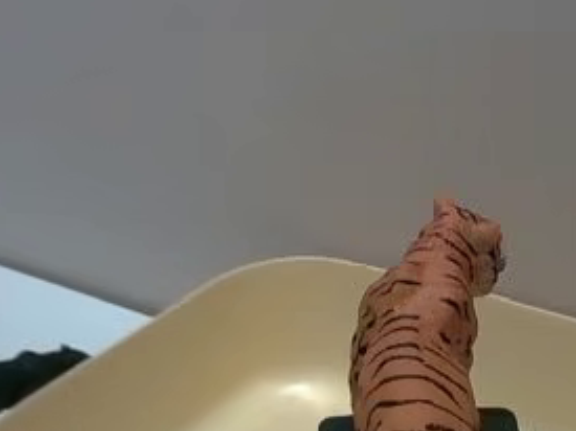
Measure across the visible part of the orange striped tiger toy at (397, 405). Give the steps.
Actual size ≈ 2.5 cm
Edges: (350, 403), (475, 409)
Size in pixels = √((475 - 350)² + (409 - 403)²) = 125 px
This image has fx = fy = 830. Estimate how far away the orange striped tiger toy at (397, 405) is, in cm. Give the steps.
Distance = focal length × actual size / size in pixels = 830 × 2.5 / 125 = 16.6 cm
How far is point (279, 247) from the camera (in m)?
0.470
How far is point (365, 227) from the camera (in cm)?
42.8
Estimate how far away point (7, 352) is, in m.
0.532
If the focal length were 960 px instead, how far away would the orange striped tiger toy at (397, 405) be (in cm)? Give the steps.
Distance = focal length × actual size / size in pixels = 960 × 2.5 / 125 = 19.2 cm
